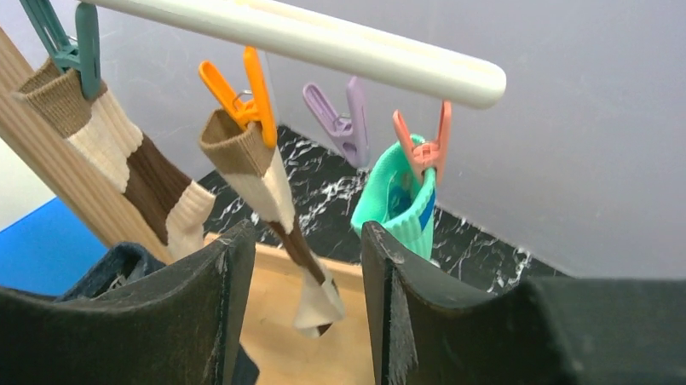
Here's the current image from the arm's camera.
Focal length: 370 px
Q1. In the camera image, is it false that the pink clip at pixel column 426, row 155 isn't on the brown-and-beige banded sock at pixel column 172, row 202's right?
A1. yes

Q2. After a quarter turn clockwise of the image, which of the orange clip at pixel column 248, row 112 or the brown-and-beige banded sock at pixel column 172, row 202 lies closer to the left edge?
A2. the brown-and-beige banded sock

Q3. With a depth crop keeping only points farther than some threshold, which of the brown-and-beige banded sock at pixel column 172, row 202 or the orange clip at pixel column 248, row 112 could be kept while the other is removed?
A3. the brown-and-beige banded sock

Q4. If the brown-and-beige banded sock at pixel column 172, row 202 slid sideways at a constant speed, which way, right or left, would get it out of the photo later?
A4. right

Q5. If you cropped inward from the right edge of this photo, which would be cut off first, the orange clip at pixel column 248, row 112 or the pink clip at pixel column 426, row 155?
A5. the pink clip

Q6. With y growing downward, would a filter keeping objects whose y is greater than the y of the brown-and-beige banded sock at pixel column 172, row 202 keep the purple clip at pixel column 346, row 129?
A6. no

